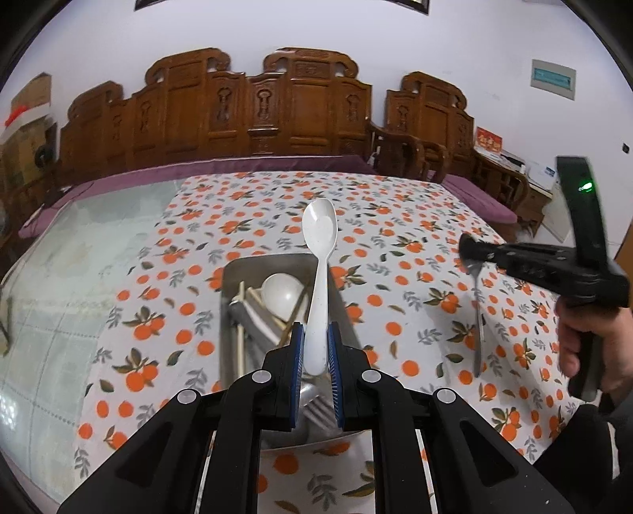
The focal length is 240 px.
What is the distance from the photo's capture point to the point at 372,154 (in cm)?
118.3

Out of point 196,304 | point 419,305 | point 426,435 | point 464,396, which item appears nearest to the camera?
point 426,435

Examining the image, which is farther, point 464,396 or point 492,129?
point 492,129

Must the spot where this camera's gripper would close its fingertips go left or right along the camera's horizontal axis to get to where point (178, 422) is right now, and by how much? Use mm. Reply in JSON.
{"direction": "left", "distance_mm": 40}

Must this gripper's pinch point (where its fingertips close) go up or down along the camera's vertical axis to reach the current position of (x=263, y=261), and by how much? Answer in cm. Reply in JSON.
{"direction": "up", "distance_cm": 4.3}

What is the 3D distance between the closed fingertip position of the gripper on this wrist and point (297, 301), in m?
0.150

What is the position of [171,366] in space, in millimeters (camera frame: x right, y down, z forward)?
(-156, 106, 215)

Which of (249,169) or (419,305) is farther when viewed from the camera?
(249,169)

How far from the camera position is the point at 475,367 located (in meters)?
0.242

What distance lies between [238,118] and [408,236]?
44.38 inches

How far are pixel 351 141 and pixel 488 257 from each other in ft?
4.138

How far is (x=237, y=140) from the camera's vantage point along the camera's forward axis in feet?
3.679

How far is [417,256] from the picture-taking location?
0.407m

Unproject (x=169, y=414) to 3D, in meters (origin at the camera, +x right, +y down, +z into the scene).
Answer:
(-0.045, 0.044, 0.055)

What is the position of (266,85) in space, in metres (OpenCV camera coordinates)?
(-0.264, -0.978, 1.011)

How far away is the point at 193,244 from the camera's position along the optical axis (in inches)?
14.76

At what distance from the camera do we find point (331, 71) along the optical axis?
1014 millimetres

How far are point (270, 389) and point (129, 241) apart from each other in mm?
472

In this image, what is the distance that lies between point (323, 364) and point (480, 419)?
8.2 cm

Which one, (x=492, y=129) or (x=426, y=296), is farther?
(x=492, y=129)

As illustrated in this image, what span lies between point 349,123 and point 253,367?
4.405 feet

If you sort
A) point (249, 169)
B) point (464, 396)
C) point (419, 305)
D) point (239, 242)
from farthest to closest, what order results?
1. point (249, 169)
2. point (239, 242)
3. point (419, 305)
4. point (464, 396)

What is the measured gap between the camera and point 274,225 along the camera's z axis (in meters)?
0.440

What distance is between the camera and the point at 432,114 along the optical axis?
1.194m

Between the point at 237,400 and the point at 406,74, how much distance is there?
66.99 inches

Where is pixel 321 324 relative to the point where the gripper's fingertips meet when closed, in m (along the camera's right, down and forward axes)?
(0.004, -0.004, 0.003)

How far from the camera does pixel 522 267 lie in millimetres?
128
